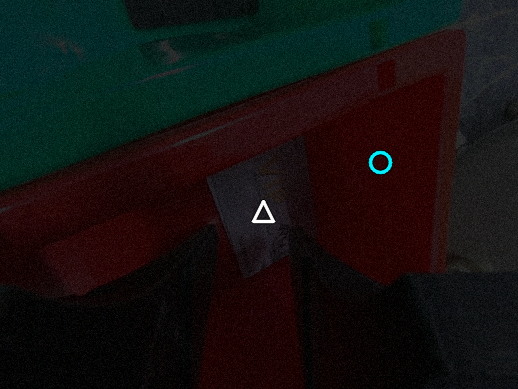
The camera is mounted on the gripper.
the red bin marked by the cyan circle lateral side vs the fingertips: Right.
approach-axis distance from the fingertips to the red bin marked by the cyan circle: 7 mm.
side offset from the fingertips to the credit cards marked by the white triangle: Right by 2 mm.
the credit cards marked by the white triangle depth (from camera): 168 mm.
